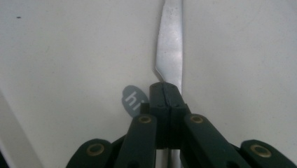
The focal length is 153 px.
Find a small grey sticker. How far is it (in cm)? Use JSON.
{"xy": [133, 100], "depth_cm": 11.5}
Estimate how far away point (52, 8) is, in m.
0.119
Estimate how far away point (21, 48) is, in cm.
11.3
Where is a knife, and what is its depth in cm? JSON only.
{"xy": [172, 42], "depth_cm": 12.2}
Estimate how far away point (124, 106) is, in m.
0.114
